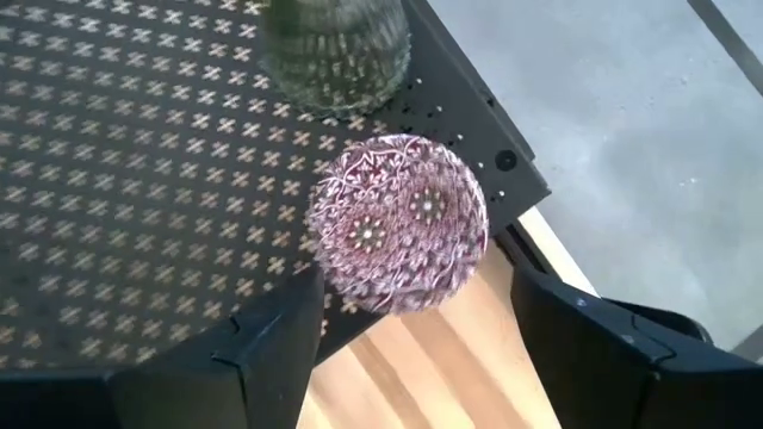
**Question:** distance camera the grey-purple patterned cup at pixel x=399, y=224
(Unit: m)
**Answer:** Estimated at 0.131 m.

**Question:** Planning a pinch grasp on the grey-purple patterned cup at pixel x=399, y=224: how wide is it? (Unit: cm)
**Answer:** Looks like 5.9 cm.

